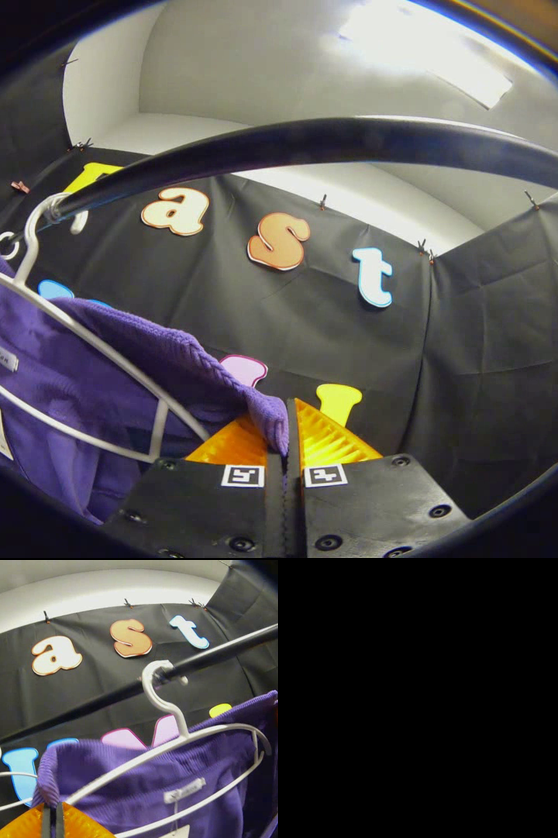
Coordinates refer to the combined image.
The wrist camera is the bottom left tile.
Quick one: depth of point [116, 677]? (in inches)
31.6 inches

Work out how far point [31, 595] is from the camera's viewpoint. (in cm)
126.4 centimetres

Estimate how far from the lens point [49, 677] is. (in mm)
732 millimetres

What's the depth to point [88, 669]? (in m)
0.790 metres

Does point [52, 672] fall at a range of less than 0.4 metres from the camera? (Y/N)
N

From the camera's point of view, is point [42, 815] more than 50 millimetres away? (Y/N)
Y

